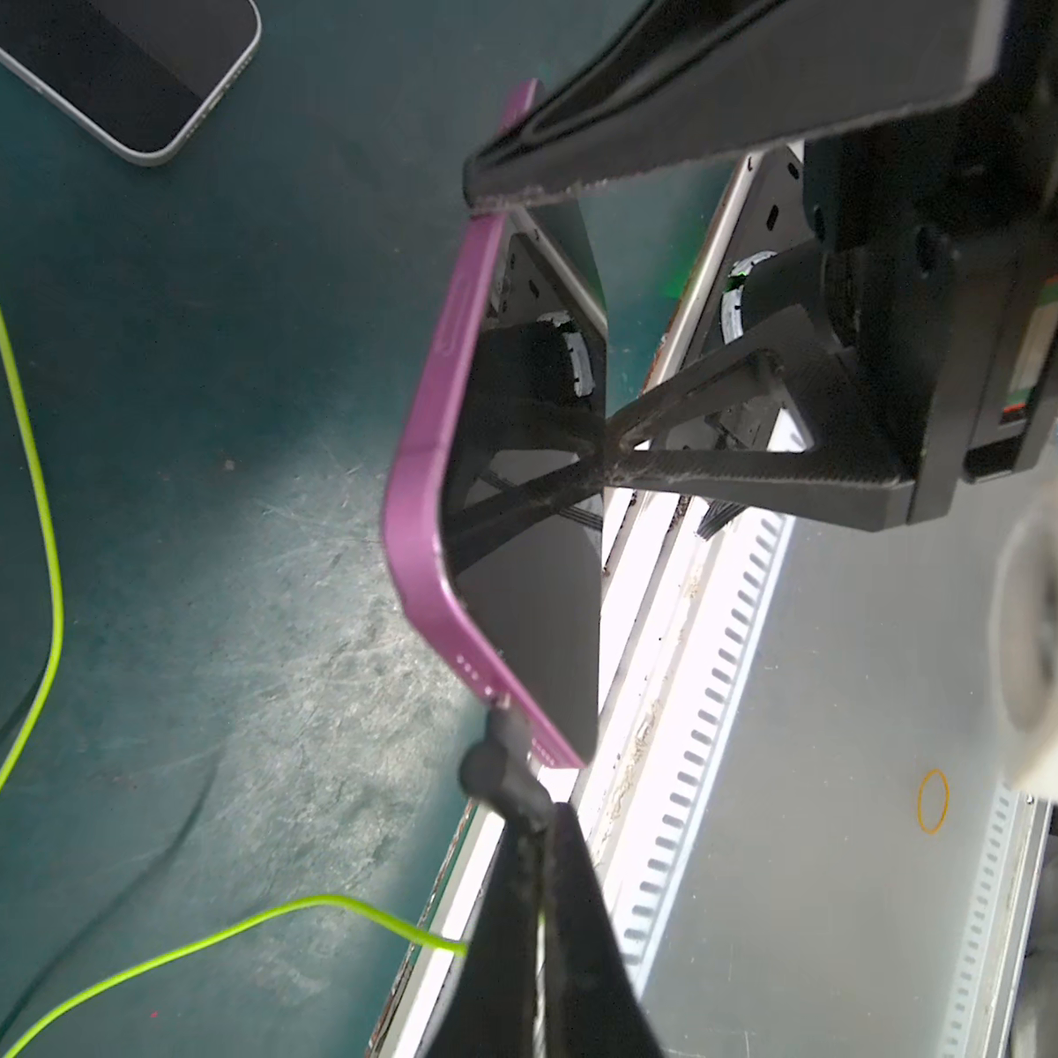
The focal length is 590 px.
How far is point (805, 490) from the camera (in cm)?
15.2
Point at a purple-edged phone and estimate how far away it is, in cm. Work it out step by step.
Location: (495, 487)
Endpoints: (488, 702), (499, 215)
Size in pixels = sqrt((499 - 488)^2 + (702 - 215)^2) = 487 px
True size: about 8.6 cm
Distance = focal length * true size / size in pixels = 590 * 8.6 / 487 = 10.4 cm
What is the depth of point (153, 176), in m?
0.201
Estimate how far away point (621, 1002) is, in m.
0.061
